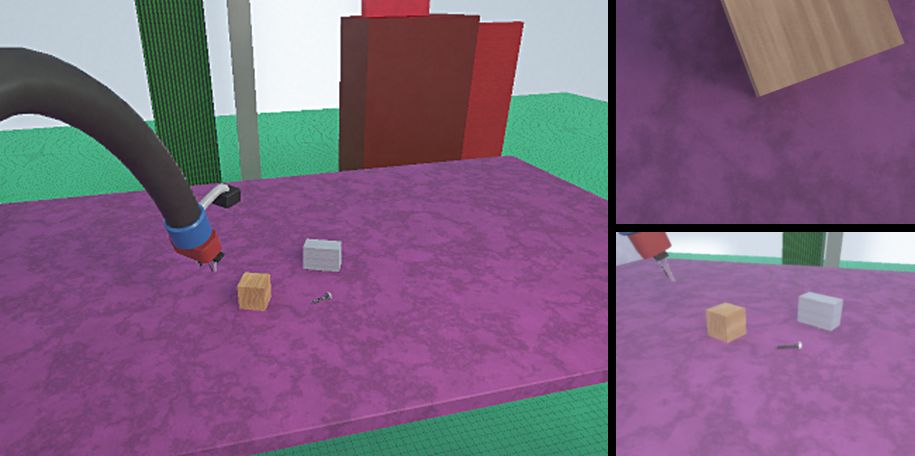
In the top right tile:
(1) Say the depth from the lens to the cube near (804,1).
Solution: Around 6.2 inches
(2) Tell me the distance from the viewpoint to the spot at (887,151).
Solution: Around 8.2 inches
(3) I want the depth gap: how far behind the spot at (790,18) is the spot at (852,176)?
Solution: Around 2.0 inches
